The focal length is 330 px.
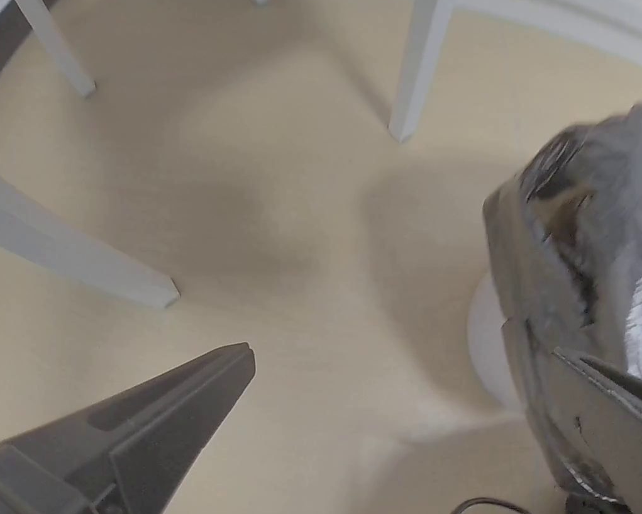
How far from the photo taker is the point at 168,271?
0.360 meters

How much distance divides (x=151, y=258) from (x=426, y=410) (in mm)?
332

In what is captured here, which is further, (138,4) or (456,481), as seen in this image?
(138,4)

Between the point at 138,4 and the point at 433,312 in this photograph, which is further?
the point at 138,4

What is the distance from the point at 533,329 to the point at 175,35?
62.3 centimetres

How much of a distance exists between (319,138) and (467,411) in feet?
1.160

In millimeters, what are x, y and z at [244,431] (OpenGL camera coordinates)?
(-80, -173, -315)

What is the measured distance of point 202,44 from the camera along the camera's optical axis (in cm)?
44.7

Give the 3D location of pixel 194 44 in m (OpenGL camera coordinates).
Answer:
(-0.219, 0.324, -0.449)

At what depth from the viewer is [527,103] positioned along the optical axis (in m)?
0.389

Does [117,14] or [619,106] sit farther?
[117,14]

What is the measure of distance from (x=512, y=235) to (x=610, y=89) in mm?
571

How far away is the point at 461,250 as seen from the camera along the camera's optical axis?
0.344 meters

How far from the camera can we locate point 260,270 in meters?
0.353

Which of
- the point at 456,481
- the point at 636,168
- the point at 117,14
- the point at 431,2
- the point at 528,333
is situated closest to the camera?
the point at 636,168

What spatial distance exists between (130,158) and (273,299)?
0.268 meters

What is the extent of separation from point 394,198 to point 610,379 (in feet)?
1.061

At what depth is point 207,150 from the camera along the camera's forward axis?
39.4cm

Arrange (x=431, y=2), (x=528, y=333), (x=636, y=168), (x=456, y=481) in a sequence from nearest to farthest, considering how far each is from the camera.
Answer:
(x=636, y=168) < (x=528, y=333) < (x=431, y=2) < (x=456, y=481)

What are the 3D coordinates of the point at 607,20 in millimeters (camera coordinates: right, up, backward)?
(522, 432, -349)

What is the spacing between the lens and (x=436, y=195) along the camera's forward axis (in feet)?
1.188

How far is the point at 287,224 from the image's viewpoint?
0.364m

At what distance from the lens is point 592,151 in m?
0.109
